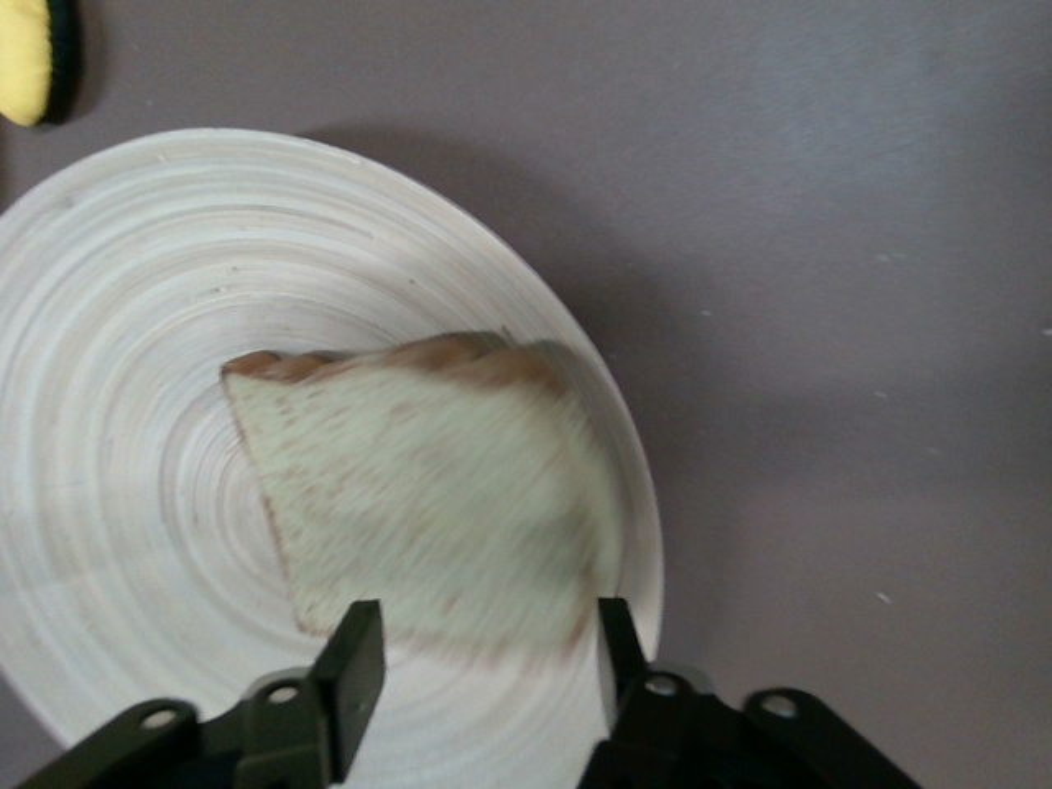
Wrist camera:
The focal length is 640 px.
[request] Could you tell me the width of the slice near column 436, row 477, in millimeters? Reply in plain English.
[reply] The slice near column 436, row 477 is approximately 123 mm in width.
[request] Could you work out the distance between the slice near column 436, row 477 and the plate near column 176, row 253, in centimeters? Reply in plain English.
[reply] A straight line from the slice near column 436, row 477 to the plate near column 176, row 253 would be 12.8 cm long.
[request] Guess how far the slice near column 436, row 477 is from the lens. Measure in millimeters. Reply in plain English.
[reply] Looking through the camera, the slice near column 436, row 477 is about 205 mm away.
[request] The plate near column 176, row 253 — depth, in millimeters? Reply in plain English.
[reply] The plate near column 176, row 253 has a depth from the camera of 229 mm.
